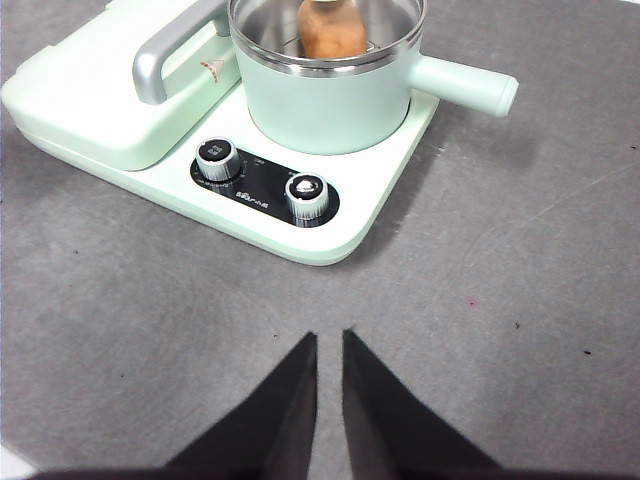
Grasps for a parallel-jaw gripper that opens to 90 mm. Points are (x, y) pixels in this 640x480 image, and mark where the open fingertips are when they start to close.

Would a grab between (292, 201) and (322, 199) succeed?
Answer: No

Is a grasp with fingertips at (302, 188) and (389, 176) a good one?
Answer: No

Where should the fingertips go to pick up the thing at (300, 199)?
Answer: [[273, 202], [341, 197]]

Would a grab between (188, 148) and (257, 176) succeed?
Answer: Yes

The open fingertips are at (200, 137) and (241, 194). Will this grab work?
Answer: Yes

